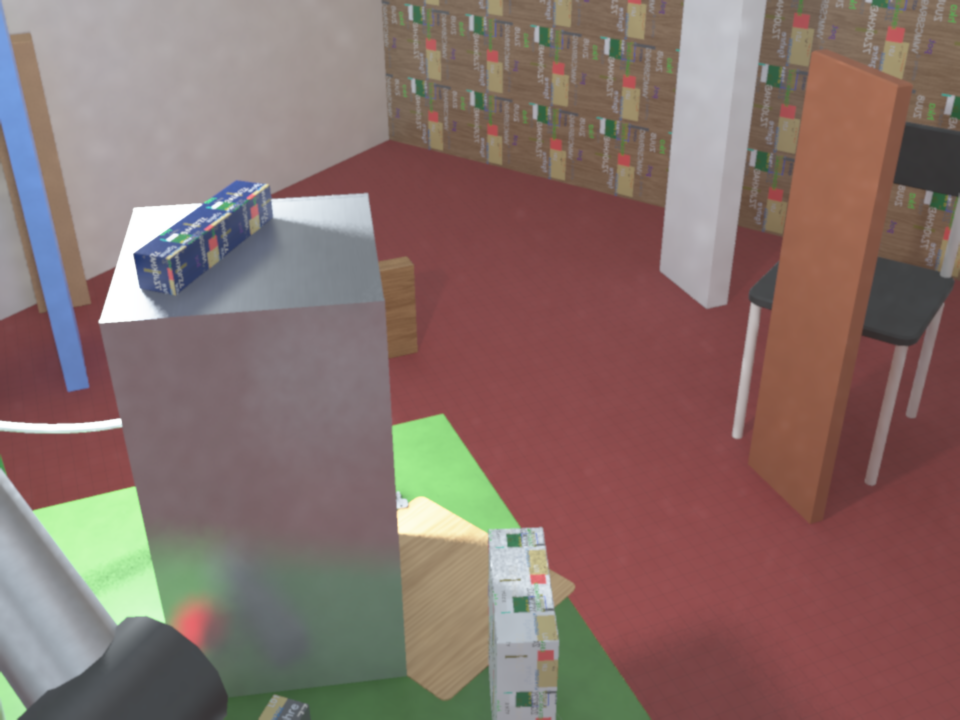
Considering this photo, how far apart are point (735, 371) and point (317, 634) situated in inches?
93.77

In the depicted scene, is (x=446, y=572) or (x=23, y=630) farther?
(x=446, y=572)

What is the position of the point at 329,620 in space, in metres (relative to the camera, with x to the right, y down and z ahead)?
(-0.168, 0.291, 1.201)

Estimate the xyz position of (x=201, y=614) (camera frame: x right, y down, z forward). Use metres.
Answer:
(-0.303, 0.277, 1.169)

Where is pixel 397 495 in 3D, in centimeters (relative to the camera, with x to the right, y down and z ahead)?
(-11.9, 19.5, 154.8)

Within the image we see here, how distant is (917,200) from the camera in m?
3.836

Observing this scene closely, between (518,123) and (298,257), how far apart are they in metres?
3.730

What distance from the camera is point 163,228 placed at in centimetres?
114.4

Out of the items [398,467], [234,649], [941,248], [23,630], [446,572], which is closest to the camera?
[23,630]

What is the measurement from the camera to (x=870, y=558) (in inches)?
103.55

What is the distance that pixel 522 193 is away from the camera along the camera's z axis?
458.0 cm

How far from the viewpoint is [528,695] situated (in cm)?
107.0

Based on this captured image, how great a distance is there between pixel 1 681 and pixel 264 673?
31.9 cm

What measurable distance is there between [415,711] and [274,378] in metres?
0.447

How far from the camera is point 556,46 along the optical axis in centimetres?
440.3

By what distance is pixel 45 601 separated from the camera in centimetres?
61.1

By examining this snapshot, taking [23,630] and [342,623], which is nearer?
[23,630]

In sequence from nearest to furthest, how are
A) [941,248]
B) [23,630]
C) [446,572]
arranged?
[23,630]
[446,572]
[941,248]

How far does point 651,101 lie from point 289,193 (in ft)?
5.126

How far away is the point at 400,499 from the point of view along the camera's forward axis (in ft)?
5.050

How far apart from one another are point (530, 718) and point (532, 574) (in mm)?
143

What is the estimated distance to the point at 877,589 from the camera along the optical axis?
253.9cm

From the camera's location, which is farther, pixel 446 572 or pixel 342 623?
pixel 446 572
